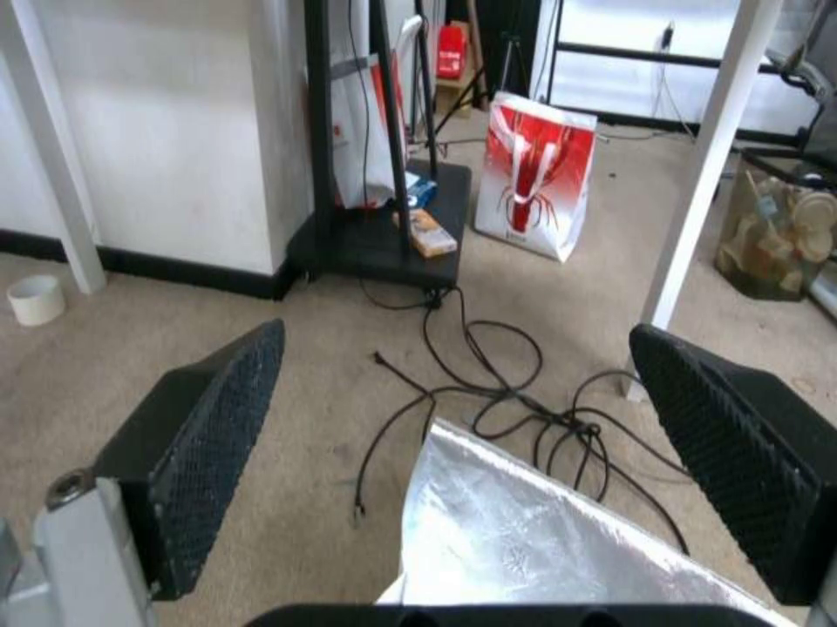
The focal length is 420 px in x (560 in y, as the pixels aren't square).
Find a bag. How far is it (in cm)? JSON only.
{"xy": [539, 144], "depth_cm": 116.5}
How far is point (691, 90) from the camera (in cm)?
245.9
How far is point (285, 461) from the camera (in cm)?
68.9
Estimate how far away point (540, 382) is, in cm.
87.1
